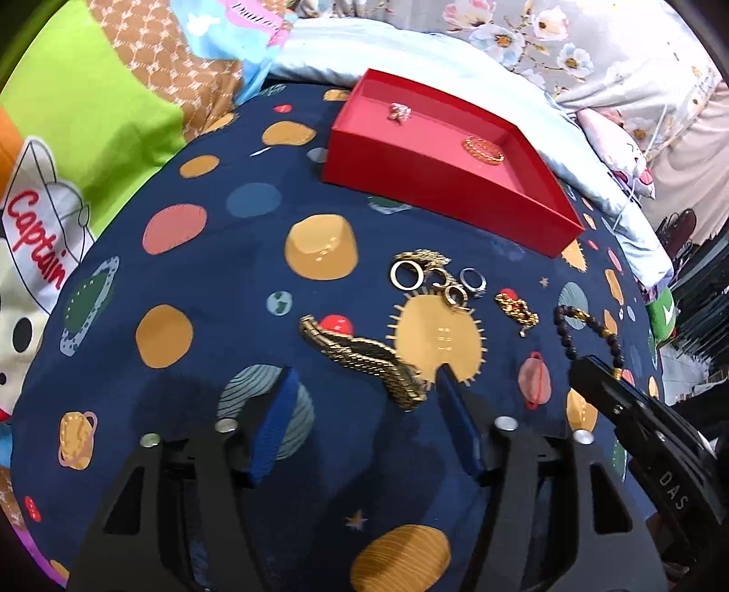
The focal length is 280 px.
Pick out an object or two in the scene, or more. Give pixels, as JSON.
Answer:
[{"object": "gold watch band", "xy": [364, 355]}]

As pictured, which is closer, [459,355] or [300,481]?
[300,481]

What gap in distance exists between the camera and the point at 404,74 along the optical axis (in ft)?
1.143

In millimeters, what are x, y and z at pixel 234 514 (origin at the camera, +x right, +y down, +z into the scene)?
(-28, 47, 42)

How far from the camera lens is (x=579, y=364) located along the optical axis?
0.377ft

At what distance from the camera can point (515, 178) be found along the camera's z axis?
1.033 feet

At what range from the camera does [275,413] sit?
8.6 centimetres

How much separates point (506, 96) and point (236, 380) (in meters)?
0.845

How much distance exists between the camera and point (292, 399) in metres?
0.104

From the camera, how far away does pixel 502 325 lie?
18.4 cm

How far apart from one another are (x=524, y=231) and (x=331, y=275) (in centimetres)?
17.5

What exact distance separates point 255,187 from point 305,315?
112mm

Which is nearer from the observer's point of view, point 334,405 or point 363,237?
point 334,405

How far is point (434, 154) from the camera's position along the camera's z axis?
0.919 ft

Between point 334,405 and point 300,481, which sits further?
point 334,405

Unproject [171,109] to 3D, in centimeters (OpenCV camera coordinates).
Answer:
(-18.2, -17.5, 17.3)

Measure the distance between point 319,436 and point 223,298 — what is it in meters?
0.088

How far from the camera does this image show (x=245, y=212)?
0.574ft
